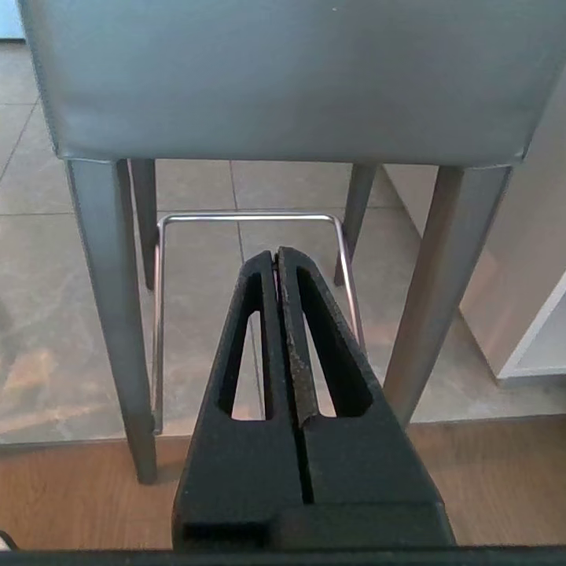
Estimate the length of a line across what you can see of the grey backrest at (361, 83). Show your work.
True span ~ 38.1 cm
Opposite edges: (38, 83), (553, 83)
Span in pixels = 553 - 38 = 515 px
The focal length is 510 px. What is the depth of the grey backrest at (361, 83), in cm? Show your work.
Depth = focal length * true span / span in pixels = 510 * 38.1 / 515 = 37.7 cm
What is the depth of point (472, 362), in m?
0.961
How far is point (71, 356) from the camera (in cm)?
94.1
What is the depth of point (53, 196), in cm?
130.6
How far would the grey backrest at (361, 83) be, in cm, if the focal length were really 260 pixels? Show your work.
Depth = focal length * true span / span in pixels = 260 * 38.1 / 515 = 19.2 cm
